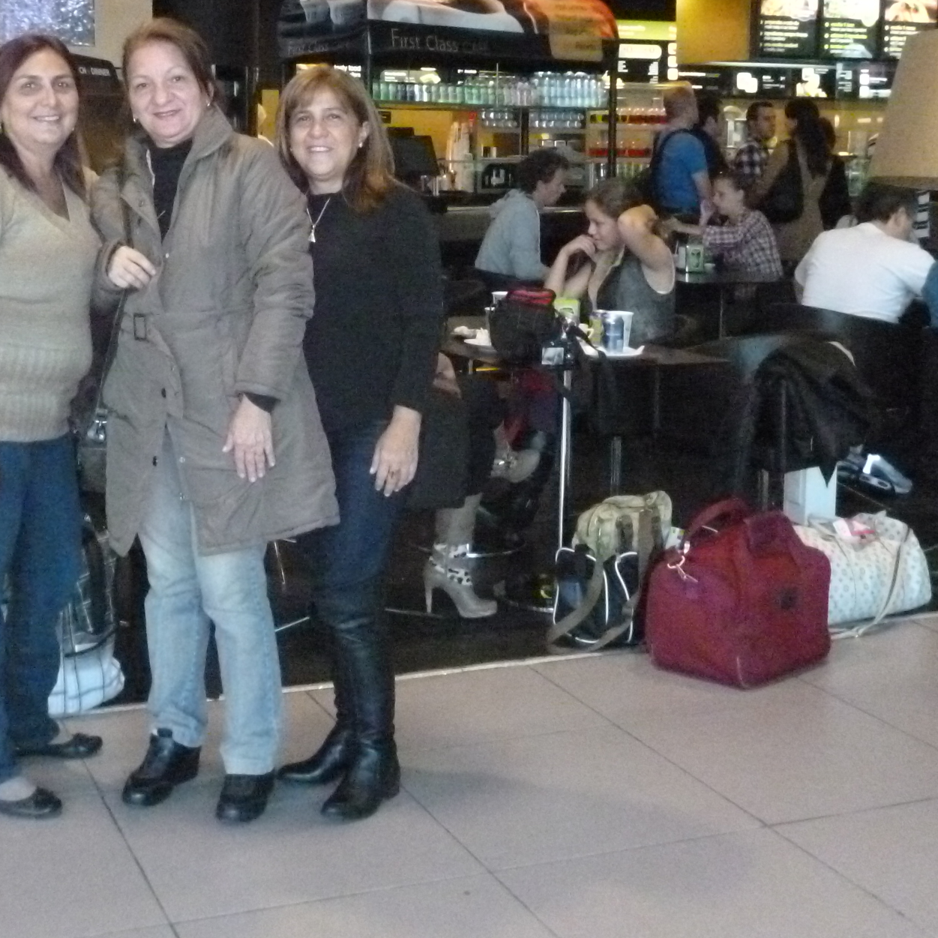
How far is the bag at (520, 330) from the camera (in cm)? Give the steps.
Opposite edges: (524, 288), (524, 364)
True size ~ 21.7 cm
Size in pixels = 364 - 288 = 76 px
Focal length ~ 1550 px
Distance = focal length * true size / size in pixels = 1550 * 21.7 / 76 = 442.6 cm
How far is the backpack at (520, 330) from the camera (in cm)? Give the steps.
Opposite edges: (525, 287), (525, 364)
True size ~ 21.7 cm
Size in pixels = 364 - 287 = 77 px
Distance = focal length * true size / size in pixels = 1550 * 21.7 / 77 = 436.8 cm
